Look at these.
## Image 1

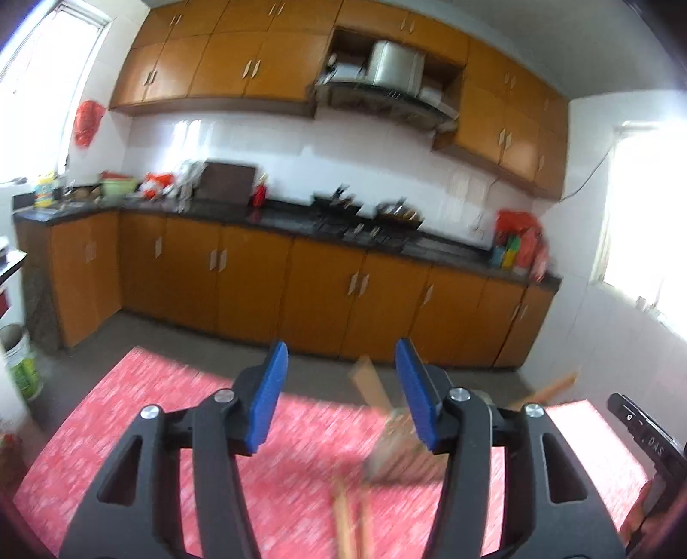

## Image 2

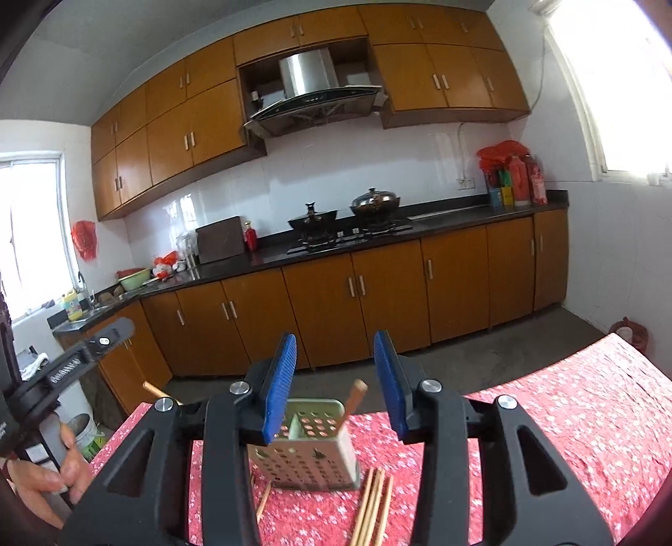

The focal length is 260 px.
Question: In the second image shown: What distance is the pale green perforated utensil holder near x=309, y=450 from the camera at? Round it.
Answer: 0.2 m

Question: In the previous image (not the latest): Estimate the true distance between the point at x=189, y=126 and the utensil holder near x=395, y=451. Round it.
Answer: 2.3 m

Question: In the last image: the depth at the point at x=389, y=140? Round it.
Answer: 1.7 m

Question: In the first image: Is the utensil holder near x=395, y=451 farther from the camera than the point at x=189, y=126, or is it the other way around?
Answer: The point at x=189, y=126

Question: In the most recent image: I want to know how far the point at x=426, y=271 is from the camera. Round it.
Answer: 1.4 m

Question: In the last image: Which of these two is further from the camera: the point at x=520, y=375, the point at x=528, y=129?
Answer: The point at x=528, y=129

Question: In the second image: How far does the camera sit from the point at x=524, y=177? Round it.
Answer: 1.3 m

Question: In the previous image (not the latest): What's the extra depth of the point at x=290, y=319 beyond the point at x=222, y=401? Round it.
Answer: 1.4 m

